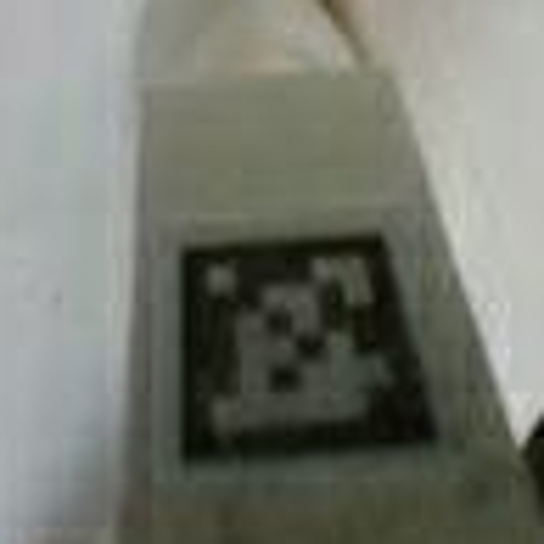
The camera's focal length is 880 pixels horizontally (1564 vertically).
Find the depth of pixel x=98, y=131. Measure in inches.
about 5.5 inches
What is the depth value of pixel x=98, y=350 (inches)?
about 5.8 inches
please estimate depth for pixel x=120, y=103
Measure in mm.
about 141 millimeters
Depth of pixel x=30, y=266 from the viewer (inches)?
about 5.6 inches
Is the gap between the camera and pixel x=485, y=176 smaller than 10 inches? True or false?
true
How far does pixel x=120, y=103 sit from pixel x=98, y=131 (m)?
about 0.004 meters
